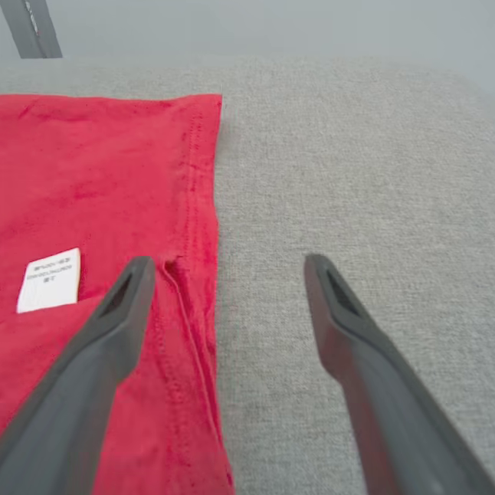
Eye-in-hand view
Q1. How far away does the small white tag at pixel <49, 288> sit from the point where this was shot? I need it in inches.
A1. Depth: 6.8 in.

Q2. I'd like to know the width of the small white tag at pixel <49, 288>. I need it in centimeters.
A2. Probably around 2.8 cm.

